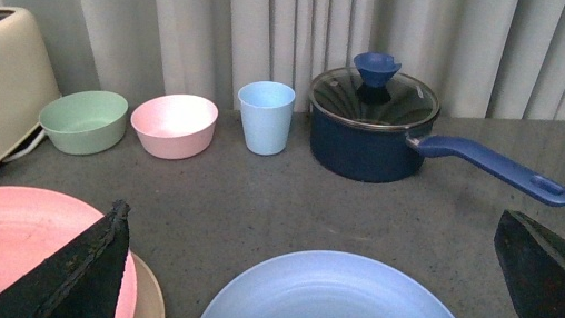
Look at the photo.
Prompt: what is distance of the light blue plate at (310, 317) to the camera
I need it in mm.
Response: Roughly 385 mm.

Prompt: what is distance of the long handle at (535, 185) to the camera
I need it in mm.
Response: Roughly 412 mm.

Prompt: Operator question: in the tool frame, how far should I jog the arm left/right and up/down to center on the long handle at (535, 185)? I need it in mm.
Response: 237 mm right; 187 mm down.

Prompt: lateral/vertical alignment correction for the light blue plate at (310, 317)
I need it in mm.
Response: 25 mm right; 270 mm down.

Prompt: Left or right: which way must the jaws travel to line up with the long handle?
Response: Right.

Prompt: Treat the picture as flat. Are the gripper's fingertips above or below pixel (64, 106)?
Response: Below.

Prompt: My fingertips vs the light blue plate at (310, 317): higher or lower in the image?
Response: Higher.

